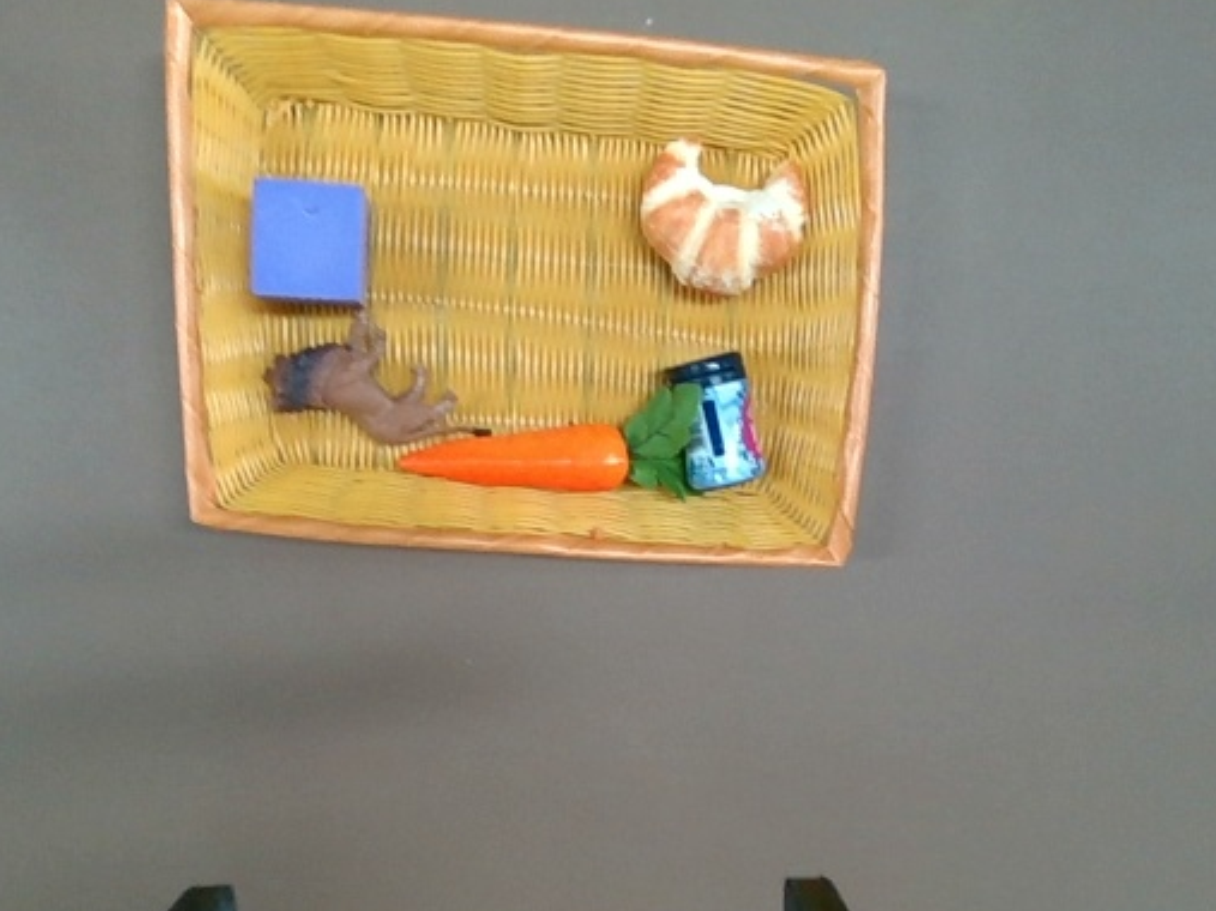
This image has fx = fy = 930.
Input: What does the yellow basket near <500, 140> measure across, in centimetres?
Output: 39.6 centimetres
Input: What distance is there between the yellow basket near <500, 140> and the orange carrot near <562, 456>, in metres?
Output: 0.197 metres
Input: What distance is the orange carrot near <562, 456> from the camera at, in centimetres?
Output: 57.3 centimetres
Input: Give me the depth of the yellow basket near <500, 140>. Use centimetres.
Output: 56.5 centimetres
